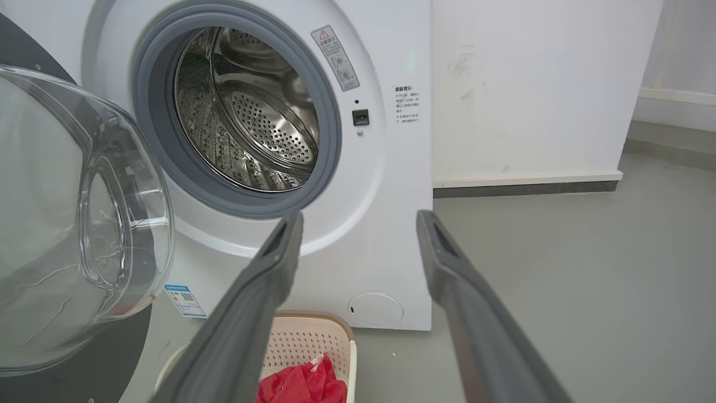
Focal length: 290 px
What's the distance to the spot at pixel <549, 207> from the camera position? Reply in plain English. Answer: Relative to the camera, the spot at pixel <549, 207> sits at a depth of 38.1 inches.
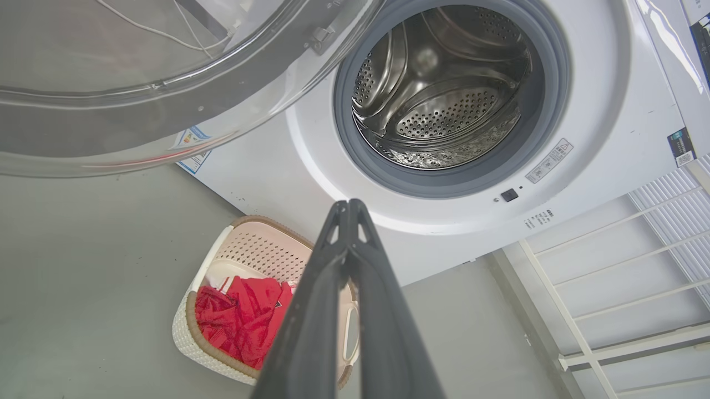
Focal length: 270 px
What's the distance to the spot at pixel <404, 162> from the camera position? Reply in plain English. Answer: Relative to the camera, the spot at pixel <404, 162> sits at a depth of 21.3 inches.
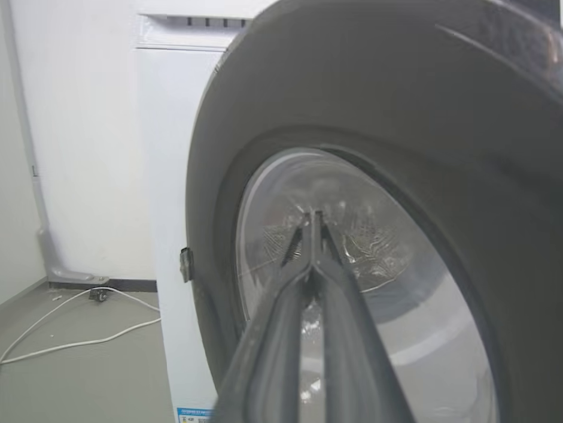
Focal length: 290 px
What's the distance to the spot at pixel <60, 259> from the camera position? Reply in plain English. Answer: Relative to the camera, the spot at pixel <60, 259> sits at a depth of 46.2 inches.
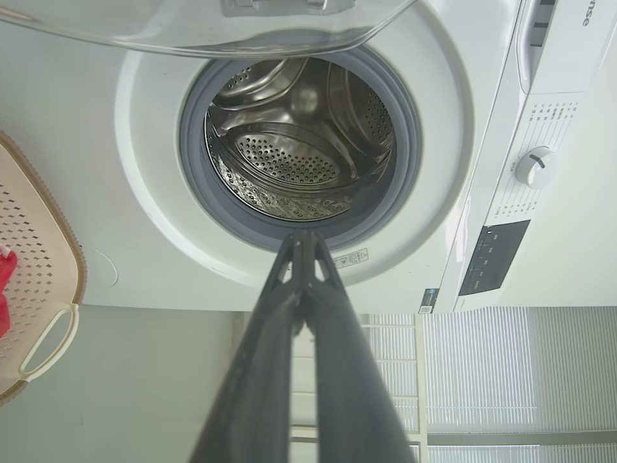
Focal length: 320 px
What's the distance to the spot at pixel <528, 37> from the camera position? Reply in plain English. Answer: Relative to the camera, the spot at pixel <528, 37> sits at a depth of 13.5 inches.
